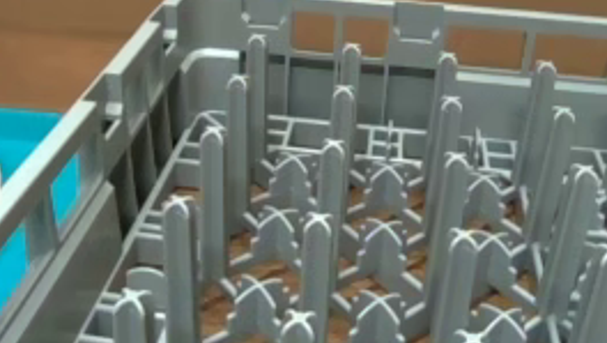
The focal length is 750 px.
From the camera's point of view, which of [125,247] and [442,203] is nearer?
[442,203]

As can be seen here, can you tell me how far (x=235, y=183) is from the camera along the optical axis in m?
0.402

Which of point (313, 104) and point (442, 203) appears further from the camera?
point (313, 104)

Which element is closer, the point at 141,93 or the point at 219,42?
the point at 141,93

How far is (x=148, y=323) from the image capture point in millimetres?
244

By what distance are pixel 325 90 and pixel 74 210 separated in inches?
7.90

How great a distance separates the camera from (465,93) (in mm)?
452

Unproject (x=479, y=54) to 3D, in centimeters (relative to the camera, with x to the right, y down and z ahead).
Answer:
(11.2, -7.4, 46.7)

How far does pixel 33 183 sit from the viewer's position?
27.3 cm

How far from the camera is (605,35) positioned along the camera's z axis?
427 millimetres

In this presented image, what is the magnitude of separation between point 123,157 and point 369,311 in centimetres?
14.3

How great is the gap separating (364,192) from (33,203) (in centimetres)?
20.4

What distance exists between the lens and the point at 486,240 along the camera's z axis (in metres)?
0.375

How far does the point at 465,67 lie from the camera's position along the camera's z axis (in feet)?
1.493

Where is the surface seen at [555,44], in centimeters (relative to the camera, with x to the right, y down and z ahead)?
(17.0, -8.6, 49.6)

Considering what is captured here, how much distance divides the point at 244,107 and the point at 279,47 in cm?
6.9

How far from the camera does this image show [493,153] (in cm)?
45.8

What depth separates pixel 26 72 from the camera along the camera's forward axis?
57.5cm

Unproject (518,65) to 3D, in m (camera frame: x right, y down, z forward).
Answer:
(0.136, -0.067, 0.465)

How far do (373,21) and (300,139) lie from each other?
88 mm

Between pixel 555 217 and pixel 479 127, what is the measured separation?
78mm

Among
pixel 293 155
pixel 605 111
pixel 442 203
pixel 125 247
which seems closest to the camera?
pixel 442 203

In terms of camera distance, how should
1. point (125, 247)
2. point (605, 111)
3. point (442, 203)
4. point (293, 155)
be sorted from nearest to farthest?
point (442, 203) → point (125, 247) → point (293, 155) → point (605, 111)
